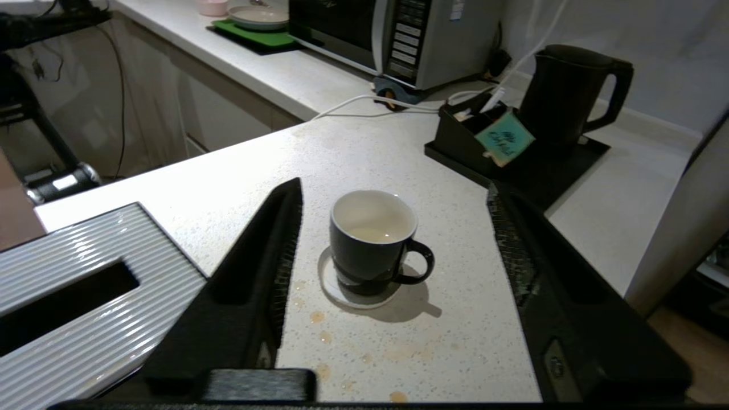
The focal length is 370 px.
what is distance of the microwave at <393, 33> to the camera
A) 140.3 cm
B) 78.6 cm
B
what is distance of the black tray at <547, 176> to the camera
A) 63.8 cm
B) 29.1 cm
A
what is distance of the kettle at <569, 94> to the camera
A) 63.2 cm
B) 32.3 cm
A
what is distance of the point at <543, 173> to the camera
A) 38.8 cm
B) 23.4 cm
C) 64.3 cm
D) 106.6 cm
C
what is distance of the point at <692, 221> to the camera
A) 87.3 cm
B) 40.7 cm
A
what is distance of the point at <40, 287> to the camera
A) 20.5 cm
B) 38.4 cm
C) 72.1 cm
A
